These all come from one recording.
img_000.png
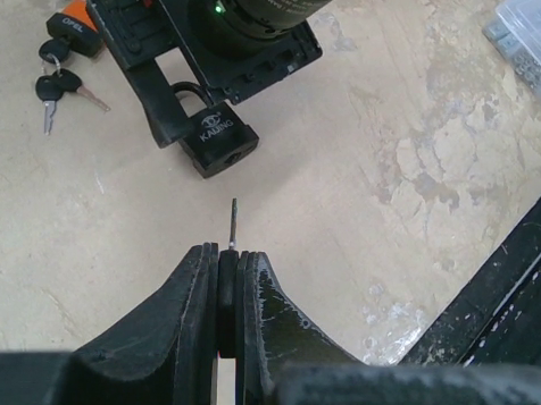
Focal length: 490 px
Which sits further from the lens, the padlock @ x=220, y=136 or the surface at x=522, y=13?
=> the surface at x=522, y=13
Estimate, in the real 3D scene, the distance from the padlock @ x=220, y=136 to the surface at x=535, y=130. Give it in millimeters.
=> 349 millimeters
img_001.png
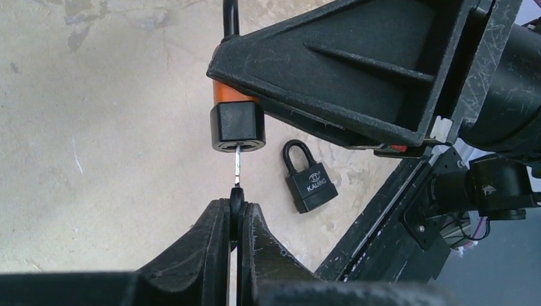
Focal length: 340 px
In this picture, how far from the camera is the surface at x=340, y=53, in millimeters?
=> 127 millimeters
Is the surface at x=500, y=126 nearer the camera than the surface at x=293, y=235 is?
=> yes
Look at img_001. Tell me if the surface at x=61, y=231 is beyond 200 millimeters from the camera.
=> yes
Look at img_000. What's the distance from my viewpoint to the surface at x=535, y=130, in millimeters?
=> 527 millimeters
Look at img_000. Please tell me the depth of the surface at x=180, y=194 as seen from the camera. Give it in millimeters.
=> 406 millimeters
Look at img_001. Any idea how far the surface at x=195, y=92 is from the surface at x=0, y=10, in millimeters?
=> 201 millimeters
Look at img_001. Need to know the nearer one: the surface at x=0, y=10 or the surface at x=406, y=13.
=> the surface at x=406, y=13
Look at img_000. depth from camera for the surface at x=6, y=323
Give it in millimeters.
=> 342 millimeters
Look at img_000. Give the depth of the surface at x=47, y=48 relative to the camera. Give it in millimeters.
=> 404 millimeters
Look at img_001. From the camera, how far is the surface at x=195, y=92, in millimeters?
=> 387 millimeters
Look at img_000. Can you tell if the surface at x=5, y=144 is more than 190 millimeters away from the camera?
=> yes
